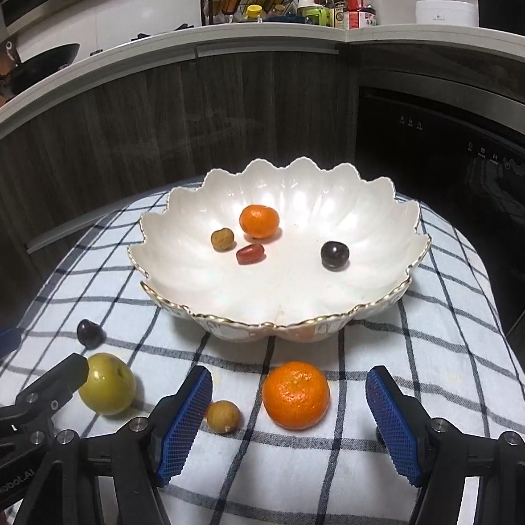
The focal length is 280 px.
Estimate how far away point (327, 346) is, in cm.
22.1
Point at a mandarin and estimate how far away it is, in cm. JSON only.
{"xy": [296, 391], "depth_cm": 16.1}
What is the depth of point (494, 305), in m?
0.246
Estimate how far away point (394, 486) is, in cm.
13.6
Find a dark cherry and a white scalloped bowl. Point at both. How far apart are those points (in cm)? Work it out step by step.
Dark cherry: pixel (335, 254), depth ~ 26.6 cm
White scalloped bowl: pixel (288, 296), depth ~ 25.4 cm
Gap in the image plane ~ 6.2 cm
Depth gap = 26.6 - 25.4 = 1.2 cm
Straight-line distance = sqrt(gap in the image plane**2 + depth gap**2) = sqrt(6.2**2 + 1.2**2) = 6.3 cm
